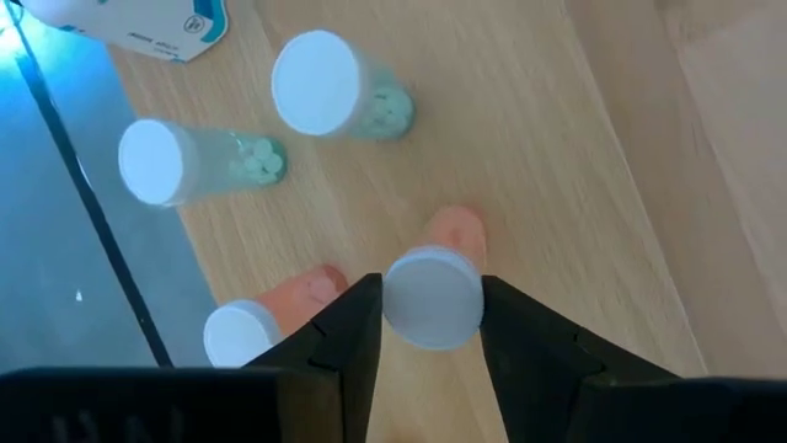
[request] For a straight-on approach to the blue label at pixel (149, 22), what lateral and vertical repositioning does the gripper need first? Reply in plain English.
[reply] 4.0in to the left and 3.0in up to line up with the blue label at pixel (149, 22).
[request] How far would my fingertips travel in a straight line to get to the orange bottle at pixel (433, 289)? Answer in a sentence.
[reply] The gap is 0.3in.
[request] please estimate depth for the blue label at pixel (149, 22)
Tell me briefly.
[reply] 5.8in or so.
